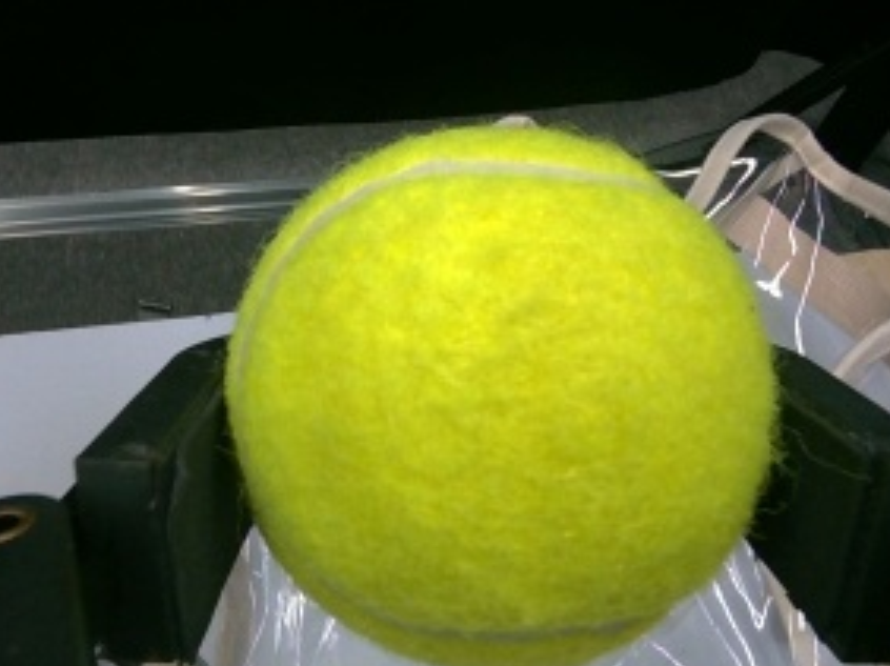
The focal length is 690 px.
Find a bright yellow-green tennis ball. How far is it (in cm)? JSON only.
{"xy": [503, 389], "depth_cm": 6.4}
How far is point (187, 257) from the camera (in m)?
1.27
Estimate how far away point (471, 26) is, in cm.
116.7
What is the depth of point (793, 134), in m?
0.32
